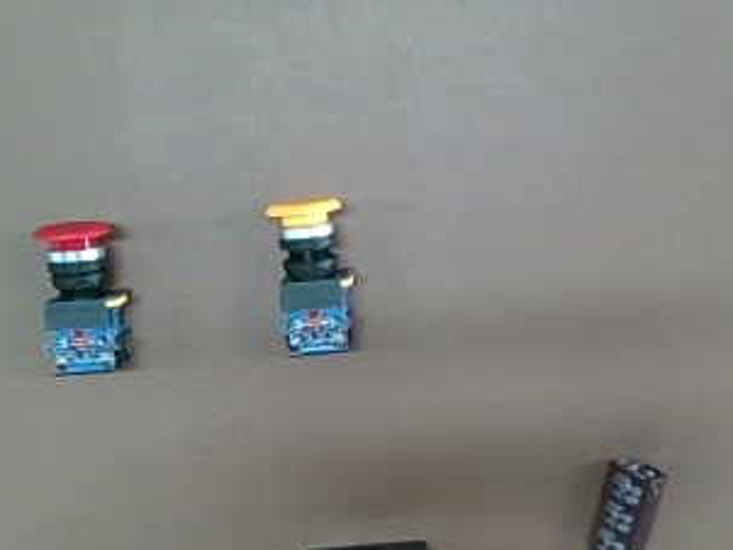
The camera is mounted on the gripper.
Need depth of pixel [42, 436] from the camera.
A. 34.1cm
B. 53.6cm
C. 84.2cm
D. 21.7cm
B.

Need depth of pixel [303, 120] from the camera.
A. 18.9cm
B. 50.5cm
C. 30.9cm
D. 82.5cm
B.

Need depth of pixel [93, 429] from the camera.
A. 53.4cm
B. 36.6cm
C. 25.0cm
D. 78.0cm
A.

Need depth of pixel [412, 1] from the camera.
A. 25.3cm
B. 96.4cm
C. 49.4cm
C.

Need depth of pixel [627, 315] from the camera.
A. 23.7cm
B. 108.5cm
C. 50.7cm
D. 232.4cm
C.

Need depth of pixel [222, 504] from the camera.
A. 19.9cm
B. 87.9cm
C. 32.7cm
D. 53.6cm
D.

